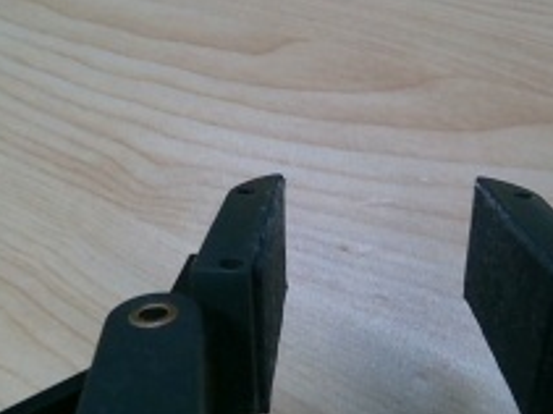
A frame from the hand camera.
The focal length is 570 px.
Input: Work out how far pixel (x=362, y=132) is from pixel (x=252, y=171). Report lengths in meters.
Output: Somewhere around 0.034 meters.
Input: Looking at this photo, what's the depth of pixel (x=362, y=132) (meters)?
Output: The camera is 0.165 meters from pixel (x=362, y=132).
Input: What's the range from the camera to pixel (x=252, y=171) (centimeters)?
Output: Roughly 16.4 centimeters.
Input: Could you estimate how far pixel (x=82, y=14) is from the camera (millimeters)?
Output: Around 227 millimeters.
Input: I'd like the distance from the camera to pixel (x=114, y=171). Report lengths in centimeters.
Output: Around 17.3 centimeters.
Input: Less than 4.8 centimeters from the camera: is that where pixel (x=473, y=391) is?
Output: no
